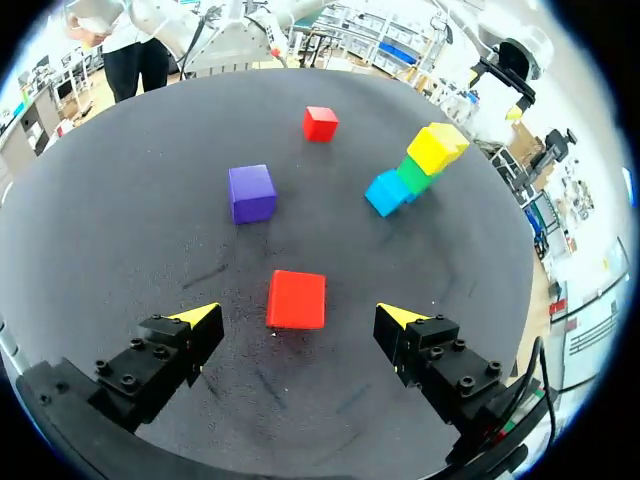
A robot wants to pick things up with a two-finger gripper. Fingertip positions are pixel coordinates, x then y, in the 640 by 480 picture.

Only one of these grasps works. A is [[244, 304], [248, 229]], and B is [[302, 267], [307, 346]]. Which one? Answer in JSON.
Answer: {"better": "B", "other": "misses"}

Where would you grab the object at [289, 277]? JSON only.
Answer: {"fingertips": [[251, 301], [330, 307]]}

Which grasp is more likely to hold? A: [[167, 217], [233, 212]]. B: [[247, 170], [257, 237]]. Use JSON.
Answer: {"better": "B", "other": "finger_hits_object"}

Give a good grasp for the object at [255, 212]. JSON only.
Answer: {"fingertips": [[217, 205], [283, 195]]}

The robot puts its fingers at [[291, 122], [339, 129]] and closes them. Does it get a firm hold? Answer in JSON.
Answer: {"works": true}

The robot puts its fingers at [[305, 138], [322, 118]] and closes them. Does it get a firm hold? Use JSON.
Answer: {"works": true}

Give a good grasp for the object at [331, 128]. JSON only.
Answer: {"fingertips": [[291, 129], [340, 128]]}

